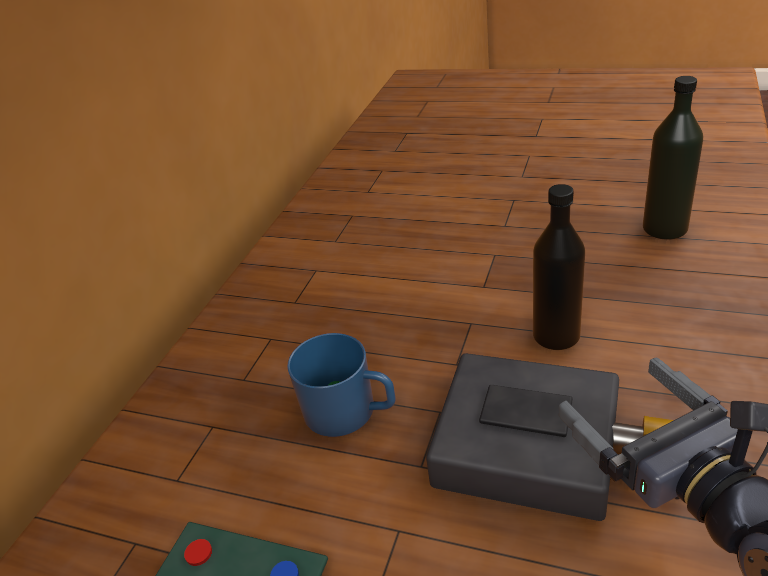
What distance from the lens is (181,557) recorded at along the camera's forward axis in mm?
766

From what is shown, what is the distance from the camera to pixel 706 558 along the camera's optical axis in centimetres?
69.6

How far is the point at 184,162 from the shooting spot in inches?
54.85

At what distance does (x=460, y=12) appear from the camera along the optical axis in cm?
329.5

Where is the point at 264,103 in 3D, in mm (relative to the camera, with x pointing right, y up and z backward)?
(-291, 449, -1666)

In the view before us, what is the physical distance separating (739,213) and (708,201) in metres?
0.058

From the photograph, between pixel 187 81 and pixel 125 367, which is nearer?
pixel 125 367

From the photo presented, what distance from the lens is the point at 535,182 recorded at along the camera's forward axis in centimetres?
133.2

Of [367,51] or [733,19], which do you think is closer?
[367,51]

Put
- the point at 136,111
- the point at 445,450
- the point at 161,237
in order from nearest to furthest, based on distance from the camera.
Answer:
the point at 445,450, the point at 136,111, the point at 161,237

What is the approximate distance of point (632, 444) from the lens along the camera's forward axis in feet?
2.146

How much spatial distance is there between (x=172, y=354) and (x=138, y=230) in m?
0.334

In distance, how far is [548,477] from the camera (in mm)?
733

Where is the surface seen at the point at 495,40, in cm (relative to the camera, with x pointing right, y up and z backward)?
(63.6, 141.1, -390.4)

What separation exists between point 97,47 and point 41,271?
386mm

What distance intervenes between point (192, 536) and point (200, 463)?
4.45 inches

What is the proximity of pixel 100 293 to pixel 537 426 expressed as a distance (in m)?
0.811

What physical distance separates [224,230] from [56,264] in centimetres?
48.9

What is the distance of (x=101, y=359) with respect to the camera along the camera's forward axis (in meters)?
1.224

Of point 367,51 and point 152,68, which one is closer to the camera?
point 152,68

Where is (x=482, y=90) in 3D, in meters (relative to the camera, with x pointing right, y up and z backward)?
(0.248, 0.497, -1.725)

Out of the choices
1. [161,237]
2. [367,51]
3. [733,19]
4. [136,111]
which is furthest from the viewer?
[733,19]

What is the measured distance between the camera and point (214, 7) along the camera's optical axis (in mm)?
1438
